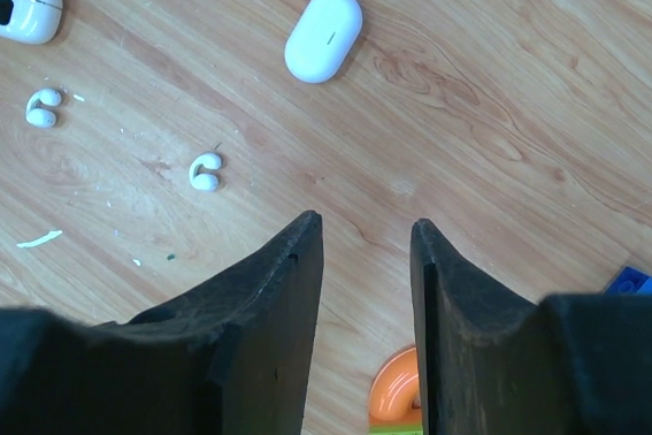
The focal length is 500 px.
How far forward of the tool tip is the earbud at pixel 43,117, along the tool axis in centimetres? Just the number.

16.0

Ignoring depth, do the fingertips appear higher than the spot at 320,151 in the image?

no

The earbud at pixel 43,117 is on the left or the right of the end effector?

left

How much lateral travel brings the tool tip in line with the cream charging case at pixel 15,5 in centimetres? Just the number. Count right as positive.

-24.2

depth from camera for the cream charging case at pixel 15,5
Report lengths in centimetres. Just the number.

32.7

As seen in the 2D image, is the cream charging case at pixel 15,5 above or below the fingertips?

above

